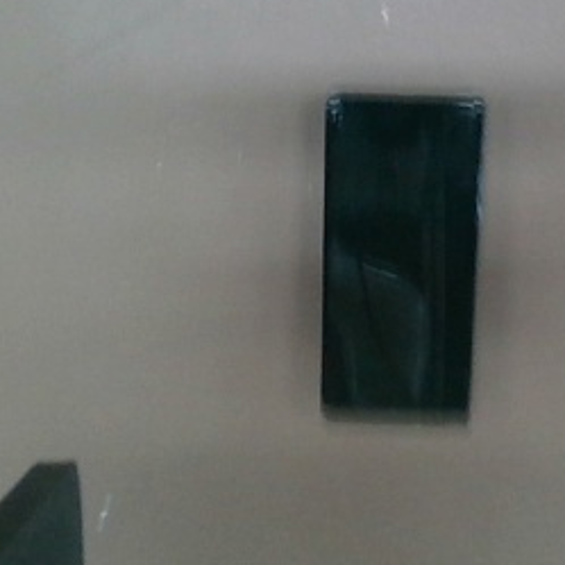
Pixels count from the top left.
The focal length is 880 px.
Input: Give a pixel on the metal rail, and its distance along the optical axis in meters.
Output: Metal rail not visible.
Input: How wide does the phone measure? Measure in meters.
Output: 0.07 m.
